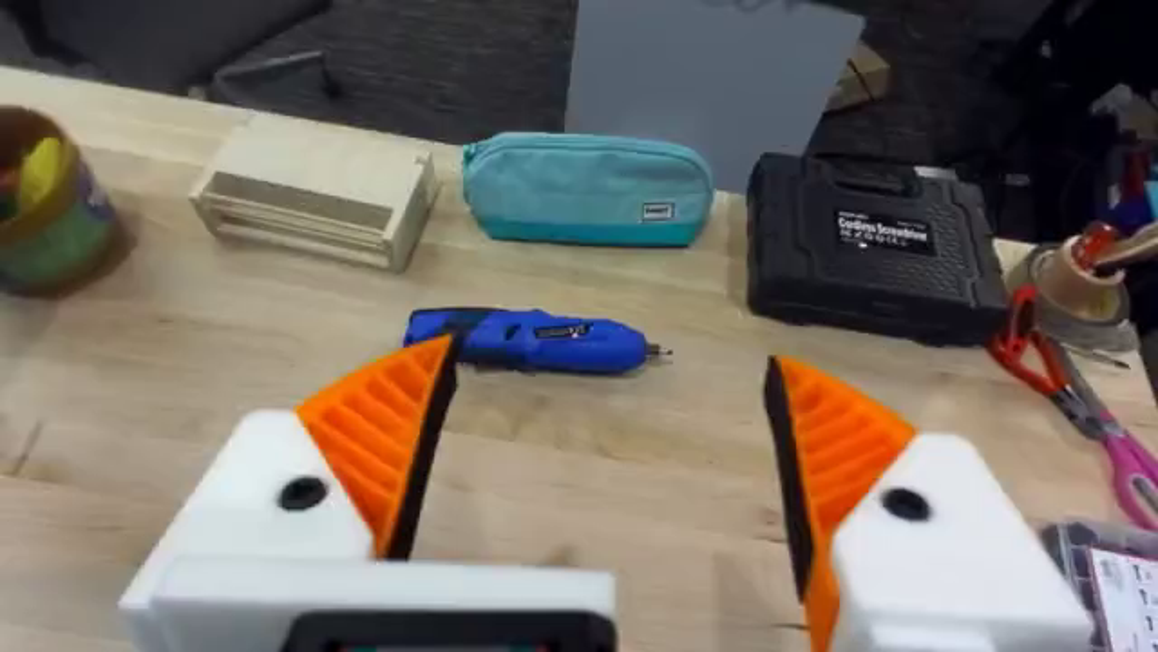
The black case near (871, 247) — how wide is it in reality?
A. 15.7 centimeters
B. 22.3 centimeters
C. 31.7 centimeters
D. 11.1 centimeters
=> A. 15.7 centimeters
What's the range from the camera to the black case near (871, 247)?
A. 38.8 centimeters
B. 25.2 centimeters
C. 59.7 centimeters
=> C. 59.7 centimeters
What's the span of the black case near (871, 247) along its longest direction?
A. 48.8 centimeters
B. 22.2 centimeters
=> B. 22.2 centimeters
